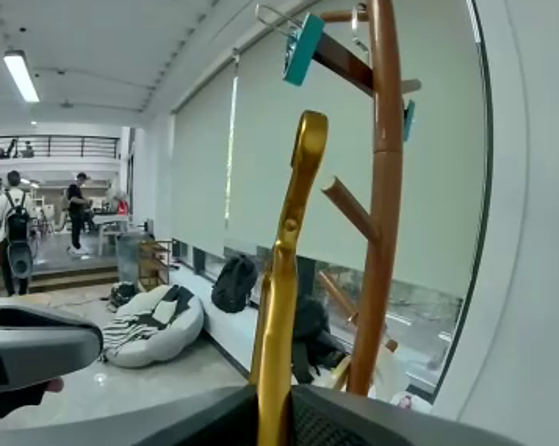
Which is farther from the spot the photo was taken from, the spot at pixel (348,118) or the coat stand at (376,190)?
the spot at pixel (348,118)
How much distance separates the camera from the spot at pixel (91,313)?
around 209.7 centimeters
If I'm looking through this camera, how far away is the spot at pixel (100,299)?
around 247.4 centimeters
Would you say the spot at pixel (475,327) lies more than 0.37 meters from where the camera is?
yep
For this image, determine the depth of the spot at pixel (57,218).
around 409.8 centimeters
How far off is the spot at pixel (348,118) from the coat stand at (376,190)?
around 104.6 centimeters
